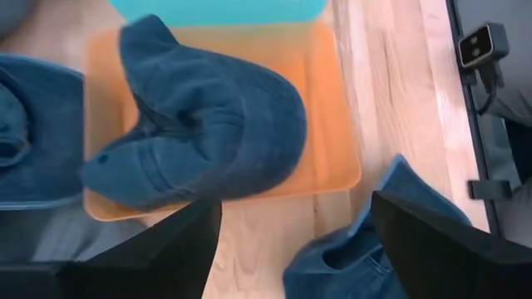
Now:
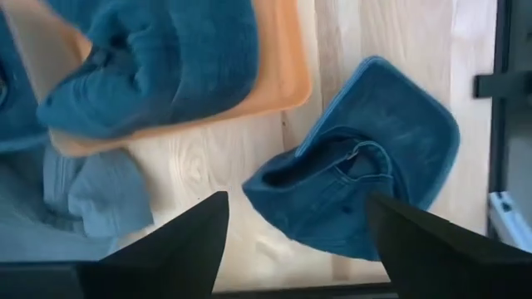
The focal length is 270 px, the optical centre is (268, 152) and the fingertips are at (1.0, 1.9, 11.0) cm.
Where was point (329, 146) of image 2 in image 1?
[367, 232]
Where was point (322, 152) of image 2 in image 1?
[362, 238]
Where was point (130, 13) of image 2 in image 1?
[212, 92]
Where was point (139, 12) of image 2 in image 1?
[221, 92]
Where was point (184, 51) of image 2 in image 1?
[248, 130]
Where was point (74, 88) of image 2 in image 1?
[138, 148]
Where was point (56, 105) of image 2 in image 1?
[111, 163]
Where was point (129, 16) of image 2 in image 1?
[212, 93]
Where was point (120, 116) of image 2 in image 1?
[181, 180]
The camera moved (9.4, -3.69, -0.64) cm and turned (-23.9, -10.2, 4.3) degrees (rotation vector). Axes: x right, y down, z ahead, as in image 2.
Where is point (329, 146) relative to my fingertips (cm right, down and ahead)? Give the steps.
Match in image 1: (367, 232)
Lens distortion: small
With the camera's turn undone = (367, 232) rotated by (23.9, 10.2, -4.3) degrees = (424, 109)
Disparity in x = 424 - 329 = 95 px
Pixels from centre = 424 - 268 = 156 px
Depth = (focal length × move right - pixels from centre × move ahead) / disparity = (270 × 9.4 - 156 × (-0.64)) / 95 = (2538 - (-99.84)) / 95 = 2637.84 / 95 = 27.8 cm
Right of the camera = (x - centre x) × depth / focal length = (329 - 268) × 27.8 / 270 = 6.3 cm
Down from the camera = (y - centre y) × depth / focal length = (146 - 152) × 27.8 / 270 = -0.6 cm
Offset = (right, down, depth) - fingertips = (6.3, -0.6, 27.8) - (1.0, 1.9, 11.0) = (5.3, -2.5, 16.8) cm
Between the fingers? no
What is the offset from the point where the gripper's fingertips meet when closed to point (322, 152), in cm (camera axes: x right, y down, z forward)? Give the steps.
Match in image 1: (362, 238)
Lens distortion: small
With the camera's turn undone = (362, 238) rotated by (23.9, 10.2, -4.3) degrees = (418, 115)
Disparity in x = 418 - 322 = 96 px
Pixels from centre = 418 - 268 = 150 px
Depth = (focal length × move right - pixels from centre × move ahead) / disparity = (270 × 9.4 - 150 × (-0.64)) / 96 = (2538 - (-96)) / 96 = 2634 / 96 = 27.4 cm
Right of the camera = (x - centre x) × depth / focal length = (322 - 268) × 27.4 / 270 = 5.5 cm
Down from the camera = (y - centre y) × depth / focal length = (152 - 152) × 27.4 / 270 = 0.0 cm
Offset = (right, down, depth) - fingertips = (5.5, 0.0, 27.4) - (1.0, 1.9, 11.0) = (4.5, -1.9, 16.4) cm
Between the fingers? no
